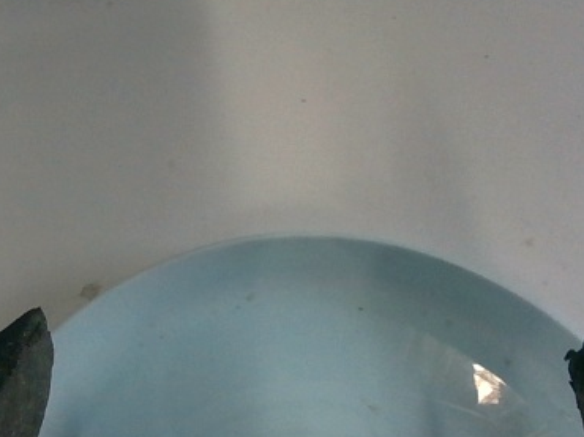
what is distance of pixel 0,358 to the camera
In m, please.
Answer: Maybe 0.082 meters.
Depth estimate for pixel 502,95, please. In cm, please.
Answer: About 19.1 centimeters.
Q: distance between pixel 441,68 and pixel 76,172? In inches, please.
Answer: I get 4.6 inches.
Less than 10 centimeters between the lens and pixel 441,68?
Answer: no
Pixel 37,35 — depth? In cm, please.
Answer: Close to 20.8 centimeters.
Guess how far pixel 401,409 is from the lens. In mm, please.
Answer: Close to 157 millimeters.
